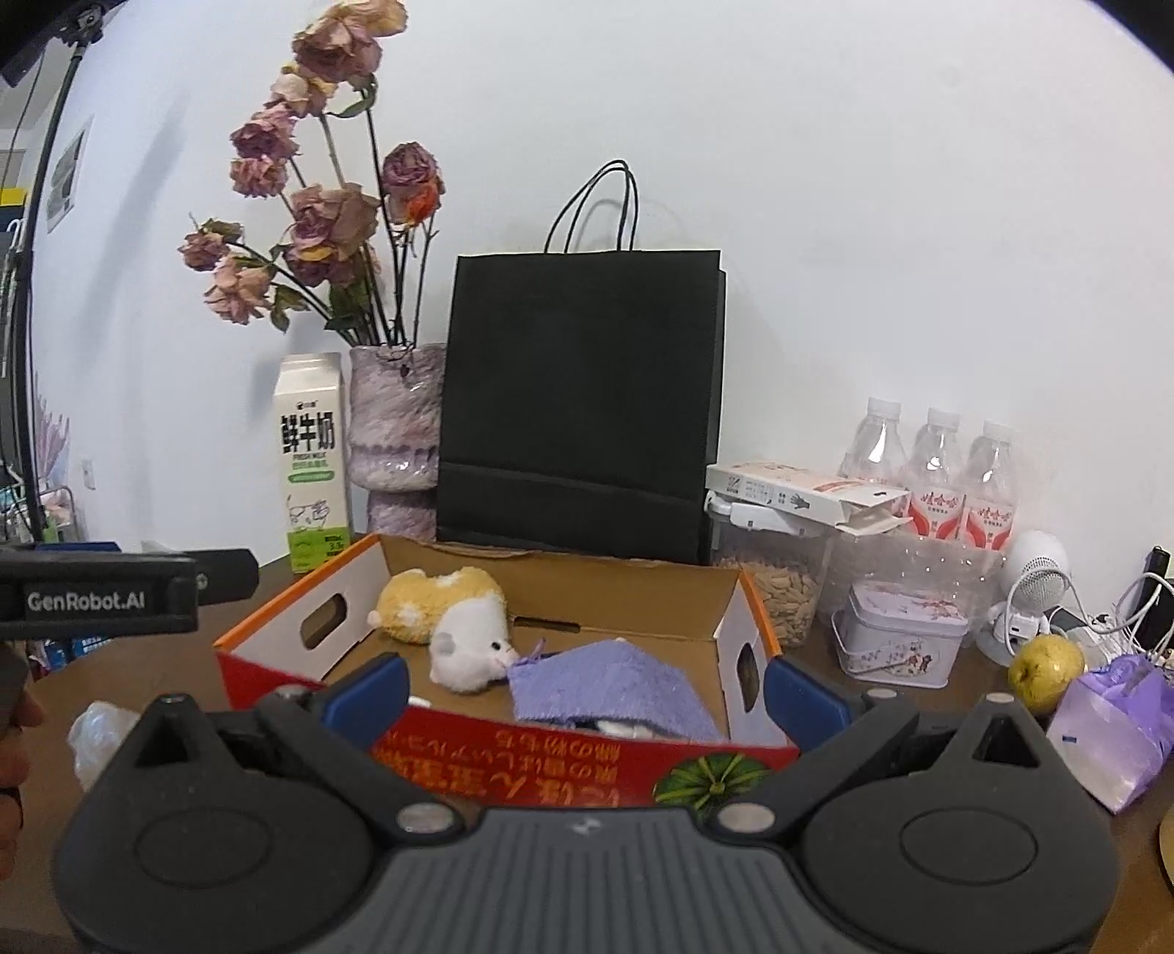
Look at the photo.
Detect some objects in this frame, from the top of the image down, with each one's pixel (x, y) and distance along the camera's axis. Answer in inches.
dried rose: [268, 133], 12.4 in
dried rose: [263, 177], 15.9 in
dried rose: [413, 183], 14.2 in
dried rose: [343, 219], 14.8 in
dried rose: [201, 250], 17.7 in
dried rose: [238, 293], 16.0 in
milk carton: [309, 396], 19.2 in
black paper bag: [582, 400], 17.5 in
plastic water bottle: [876, 453], 17.7 in
plastic water bottle: [933, 470], 17.2 in
plastic water bottle: [990, 483], 16.0 in
clear plastic food container: [786, 556], 17.1 in
plush hamster toy: [461, 614], 15.0 in
red cardboard box: [711, 624], 17.7 in
purple cloth: [611, 679], 12.6 in

